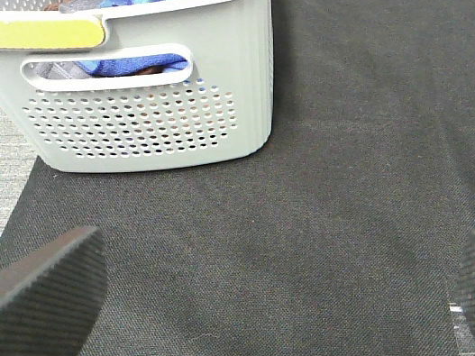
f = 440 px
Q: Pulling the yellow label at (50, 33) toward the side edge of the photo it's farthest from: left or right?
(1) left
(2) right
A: (2)
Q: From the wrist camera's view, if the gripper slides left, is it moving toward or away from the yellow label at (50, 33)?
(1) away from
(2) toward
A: (2)
